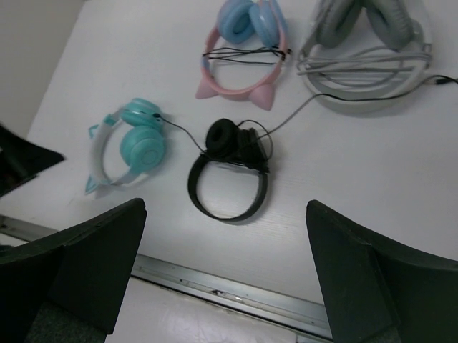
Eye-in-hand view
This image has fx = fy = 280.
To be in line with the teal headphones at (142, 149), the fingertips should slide 17cm left.
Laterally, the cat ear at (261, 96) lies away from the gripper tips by 5cm right.
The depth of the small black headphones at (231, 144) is 47cm.
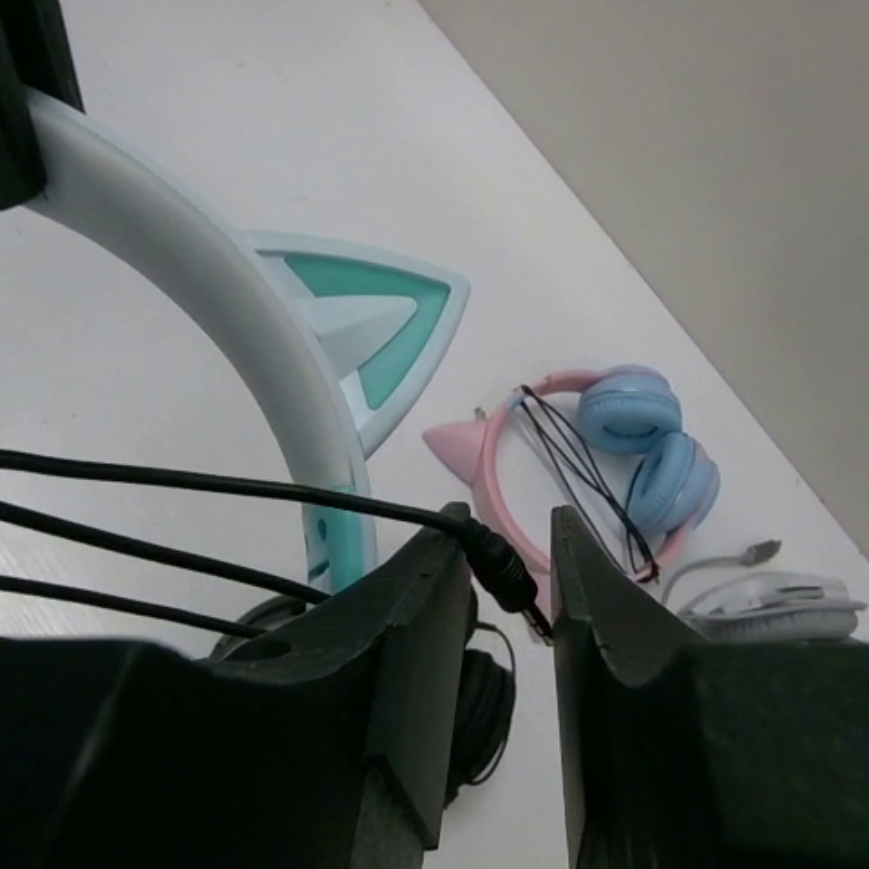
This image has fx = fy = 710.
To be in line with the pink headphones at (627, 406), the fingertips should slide 7cm right.
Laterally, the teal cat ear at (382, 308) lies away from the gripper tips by 3cm left.
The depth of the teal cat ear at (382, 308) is 15cm.
